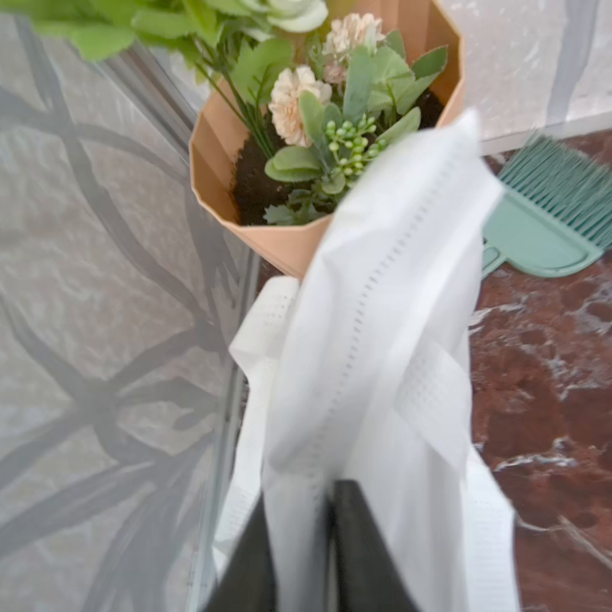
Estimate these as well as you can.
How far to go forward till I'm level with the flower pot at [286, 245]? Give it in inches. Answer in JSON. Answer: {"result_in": 5.7}
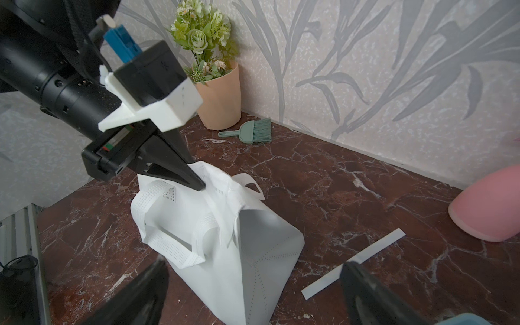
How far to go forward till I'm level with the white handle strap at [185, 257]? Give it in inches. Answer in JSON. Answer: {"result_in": 4.1}
